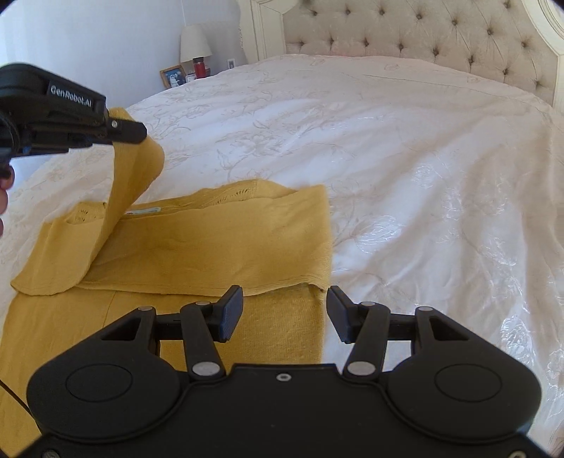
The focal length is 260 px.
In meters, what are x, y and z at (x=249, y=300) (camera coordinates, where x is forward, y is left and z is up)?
(0.209, 0.030, -0.057)

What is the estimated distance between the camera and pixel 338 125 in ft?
1.362

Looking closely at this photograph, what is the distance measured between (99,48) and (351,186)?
1614 mm

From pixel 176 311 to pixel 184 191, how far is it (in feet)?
0.610

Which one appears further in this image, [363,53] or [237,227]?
[363,53]

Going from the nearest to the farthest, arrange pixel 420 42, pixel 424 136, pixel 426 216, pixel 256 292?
pixel 256 292, pixel 426 216, pixel 424 136, pixel 420 42

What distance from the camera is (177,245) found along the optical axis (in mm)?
261

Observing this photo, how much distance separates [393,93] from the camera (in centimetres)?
55.4

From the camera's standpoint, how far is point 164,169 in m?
0.371

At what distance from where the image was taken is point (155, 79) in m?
1.324

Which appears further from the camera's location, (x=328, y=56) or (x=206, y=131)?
(x=328, y=56)

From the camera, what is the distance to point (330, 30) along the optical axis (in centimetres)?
92.1

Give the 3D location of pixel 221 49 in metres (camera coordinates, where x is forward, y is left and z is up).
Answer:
(1.335, 0.406, 1.145)

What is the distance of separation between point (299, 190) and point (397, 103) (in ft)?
1.086

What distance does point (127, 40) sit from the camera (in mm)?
1041

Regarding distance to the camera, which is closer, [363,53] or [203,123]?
[203,123]

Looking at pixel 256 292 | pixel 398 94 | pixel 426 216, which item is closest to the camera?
pixel 256 292

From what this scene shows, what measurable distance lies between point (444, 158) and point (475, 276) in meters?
0.215

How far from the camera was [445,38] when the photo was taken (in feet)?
2.271

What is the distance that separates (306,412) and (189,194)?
323mm

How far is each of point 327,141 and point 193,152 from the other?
0.216 meters

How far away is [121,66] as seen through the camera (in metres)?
1.095

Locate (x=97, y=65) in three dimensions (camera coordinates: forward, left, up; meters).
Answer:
(0.964, 1.059, 0.932)
